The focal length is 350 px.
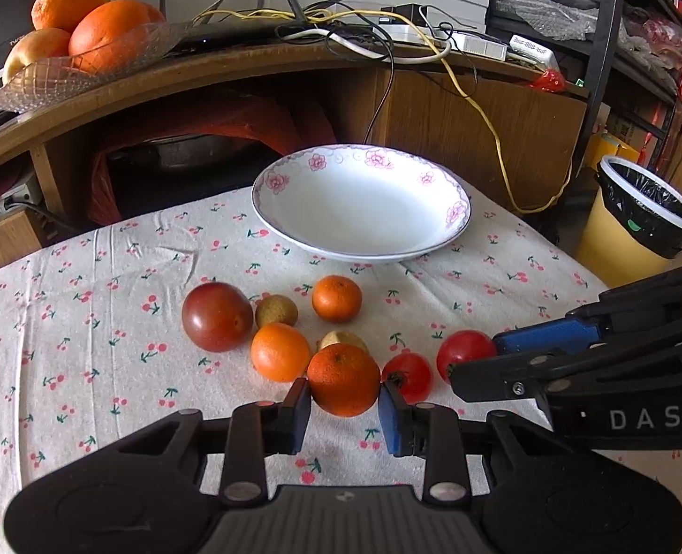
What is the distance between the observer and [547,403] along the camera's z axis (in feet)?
0.27

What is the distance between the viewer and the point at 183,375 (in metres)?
0.18

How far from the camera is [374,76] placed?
40.2cm

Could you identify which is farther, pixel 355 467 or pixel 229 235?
pixel 229 235

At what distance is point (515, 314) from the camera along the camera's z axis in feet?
0.75

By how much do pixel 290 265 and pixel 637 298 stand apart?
0.746 ft

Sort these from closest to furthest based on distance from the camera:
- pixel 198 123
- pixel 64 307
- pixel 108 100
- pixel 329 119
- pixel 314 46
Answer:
pixel 64 307 < pixel 108 100 < pixel 314 46 < pixel 198 123 < pixel 329 119

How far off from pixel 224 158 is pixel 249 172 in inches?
1.55

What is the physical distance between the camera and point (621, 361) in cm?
7.4

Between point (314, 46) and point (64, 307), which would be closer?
point (64, 307)

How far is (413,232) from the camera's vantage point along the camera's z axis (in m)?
0.29

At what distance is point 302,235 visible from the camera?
0.27 m

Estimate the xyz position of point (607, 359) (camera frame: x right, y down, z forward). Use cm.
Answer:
(7.8, 2.2, 7.8)

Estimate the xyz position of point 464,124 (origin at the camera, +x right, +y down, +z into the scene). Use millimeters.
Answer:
(175, -222, 444)

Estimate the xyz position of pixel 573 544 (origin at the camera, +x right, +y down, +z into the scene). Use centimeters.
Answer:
(3.9, 4.3, 3.5)

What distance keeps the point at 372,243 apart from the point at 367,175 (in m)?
0.10

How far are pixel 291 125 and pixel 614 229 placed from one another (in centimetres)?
60.7

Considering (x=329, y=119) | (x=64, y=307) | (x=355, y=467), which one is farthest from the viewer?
(x=329, y=119)

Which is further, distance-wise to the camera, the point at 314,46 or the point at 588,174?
the point at 588,174

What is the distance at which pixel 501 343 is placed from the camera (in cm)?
16.4

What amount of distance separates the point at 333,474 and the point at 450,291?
0.15 meters

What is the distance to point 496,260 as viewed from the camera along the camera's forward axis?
0.903ft

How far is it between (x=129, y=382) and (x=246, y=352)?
7.7 cm
